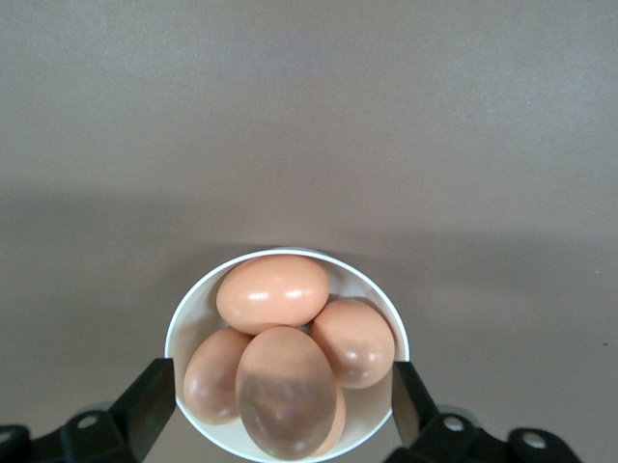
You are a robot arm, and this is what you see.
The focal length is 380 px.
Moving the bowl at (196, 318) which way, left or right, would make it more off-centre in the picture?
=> left
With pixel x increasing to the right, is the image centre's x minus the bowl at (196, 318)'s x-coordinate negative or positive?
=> positive
